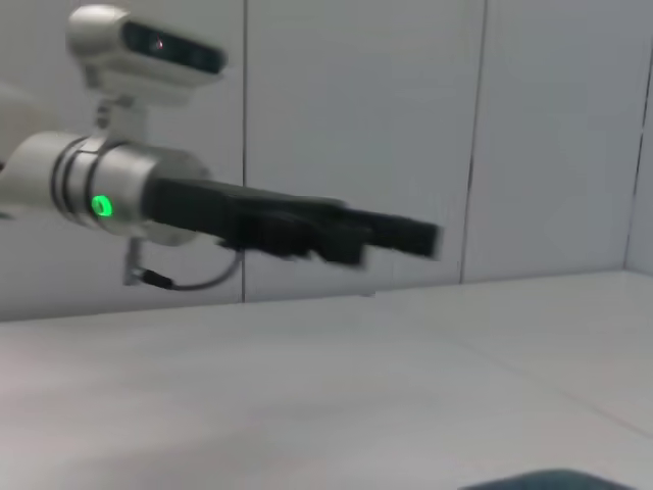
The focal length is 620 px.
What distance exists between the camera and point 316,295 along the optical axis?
3.027 feet

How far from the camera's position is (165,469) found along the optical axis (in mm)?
441

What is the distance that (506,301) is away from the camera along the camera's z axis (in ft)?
3.100

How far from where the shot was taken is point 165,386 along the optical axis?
586 mm

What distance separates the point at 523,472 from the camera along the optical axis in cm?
45.0

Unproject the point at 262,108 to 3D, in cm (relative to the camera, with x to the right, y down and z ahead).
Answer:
(-9.4, -18.4, 82.5)

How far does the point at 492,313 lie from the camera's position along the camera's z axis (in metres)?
0.875

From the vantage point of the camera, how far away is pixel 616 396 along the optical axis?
0.592m

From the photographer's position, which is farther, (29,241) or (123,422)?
(29,241)

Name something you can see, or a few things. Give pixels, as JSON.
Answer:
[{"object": "shorts", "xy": [551, 478]}]

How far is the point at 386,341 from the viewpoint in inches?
28.94

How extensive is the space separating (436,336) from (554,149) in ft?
1.470

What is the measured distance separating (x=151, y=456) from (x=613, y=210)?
943mm

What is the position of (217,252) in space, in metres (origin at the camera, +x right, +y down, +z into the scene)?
(-0.159, 0.008, 0.853)

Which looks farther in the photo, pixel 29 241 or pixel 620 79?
pixel 620 79

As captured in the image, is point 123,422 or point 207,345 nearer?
point 123,422

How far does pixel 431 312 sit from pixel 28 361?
0.504 meters

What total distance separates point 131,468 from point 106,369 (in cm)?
20.1
